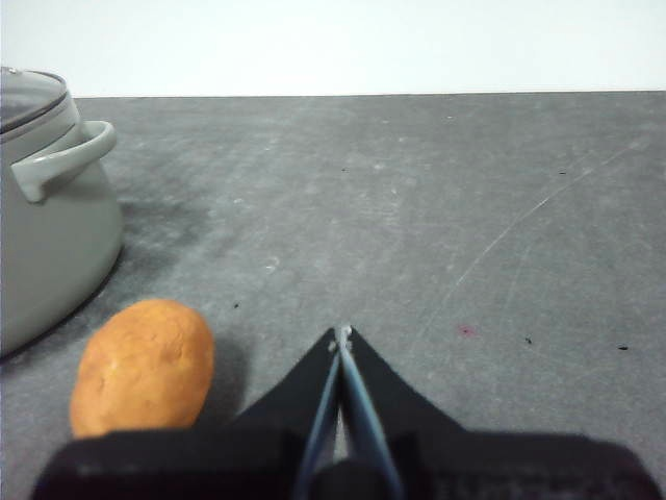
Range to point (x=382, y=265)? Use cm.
Roughly 36.5 cm from the viewpoint.
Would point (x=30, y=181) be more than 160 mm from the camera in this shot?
yes
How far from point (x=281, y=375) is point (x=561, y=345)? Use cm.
They're about 16.9 cm apart.
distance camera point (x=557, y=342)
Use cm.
It's roughly 28.6 cm from the lens.
